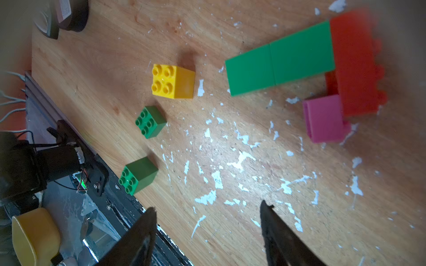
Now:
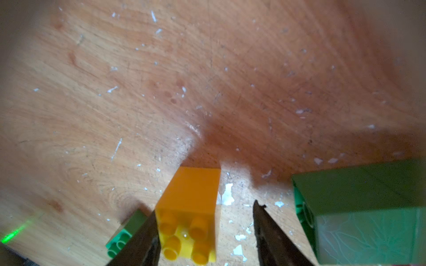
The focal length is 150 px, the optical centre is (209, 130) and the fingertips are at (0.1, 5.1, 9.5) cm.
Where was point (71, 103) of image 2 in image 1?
[132, 42]
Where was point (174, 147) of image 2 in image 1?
[174, 59]
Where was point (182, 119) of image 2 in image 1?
[179, 41]
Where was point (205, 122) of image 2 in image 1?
[189, 40]
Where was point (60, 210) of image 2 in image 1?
[118, 113]
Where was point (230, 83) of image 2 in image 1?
[201, 15]
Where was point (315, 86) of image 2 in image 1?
[242, 7]
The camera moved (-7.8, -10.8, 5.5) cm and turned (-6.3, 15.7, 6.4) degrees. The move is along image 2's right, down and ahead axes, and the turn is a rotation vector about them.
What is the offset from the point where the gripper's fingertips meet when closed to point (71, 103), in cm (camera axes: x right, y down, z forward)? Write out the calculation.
Match in image 1: (132, 42)
Lens distortion: small, but non-square pixels can throw off triangulation
Estimated depth ≈ 11.2 cm
Right of the camera = (x - centre x) · depth / focal length = (71 - 209) · 11.2 / 150 = -10.3 cm
Down from the camera = (y - centre y) · depth / focal length = (103 - 130) · 11.2 / 150 = -2.0 cm
Offset = (right, down, depth) - fingertips = (-10.3, -2.0, 11.2) - (0.1, 5.1, 9.5) = (-10.4, -7.1, 1.7) cm
Between the fingers? no
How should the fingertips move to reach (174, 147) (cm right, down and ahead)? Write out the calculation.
Match in image 1: (174, 59)
Lens distortion: small, but non-square pixels can throw off triangulation
Estimated depth ≈ 10.7 cm
Right of the camera = (x - centre x) · depth / focal length = (174 - 209) · 10.7 / 150 = -2.5 cm
Down from the camera = (y - centre y) · depth / focal length = (147 - 130) · 10.7 / 150 = 1.2 cm
Offset = (right, down, depth) - fingertips = (-2.5, 1.2, 10.7) - (0.1, 5.1, 9.5) = (-2.6, -3.9, 1.2) cm
Between the fingers? no
